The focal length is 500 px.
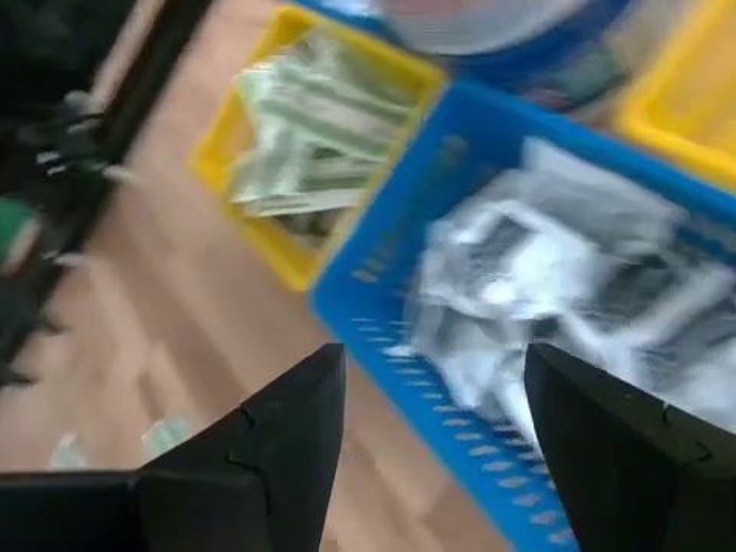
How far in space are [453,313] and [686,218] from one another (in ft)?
0.27

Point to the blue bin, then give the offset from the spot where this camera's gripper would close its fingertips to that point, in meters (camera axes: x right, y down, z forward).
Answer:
(402, 262), offset (-0.001, -0.025, 0.120)

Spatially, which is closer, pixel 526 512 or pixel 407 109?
pixel 526 512

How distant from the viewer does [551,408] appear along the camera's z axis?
8.9cm

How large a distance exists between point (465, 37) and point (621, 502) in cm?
15.3

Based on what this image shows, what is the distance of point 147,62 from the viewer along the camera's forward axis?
0.53 m

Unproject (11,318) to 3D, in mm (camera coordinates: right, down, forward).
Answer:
(-156, 19, 224)

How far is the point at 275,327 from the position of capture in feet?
1.04

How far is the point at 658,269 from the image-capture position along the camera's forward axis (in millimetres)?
155

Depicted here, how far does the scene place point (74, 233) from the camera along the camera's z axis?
52.8 centimetres

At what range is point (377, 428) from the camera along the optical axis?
248mm

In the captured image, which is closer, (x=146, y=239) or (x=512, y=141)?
(x=512, y=141)

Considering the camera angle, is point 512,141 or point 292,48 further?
point 292,48

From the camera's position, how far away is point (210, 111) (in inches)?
17.41

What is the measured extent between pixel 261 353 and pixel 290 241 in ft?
0.30

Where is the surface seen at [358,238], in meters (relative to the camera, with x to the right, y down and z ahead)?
(-0.004, -0.016, 0.213)

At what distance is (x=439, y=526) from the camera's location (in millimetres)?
214

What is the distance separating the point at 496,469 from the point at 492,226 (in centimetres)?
8.8
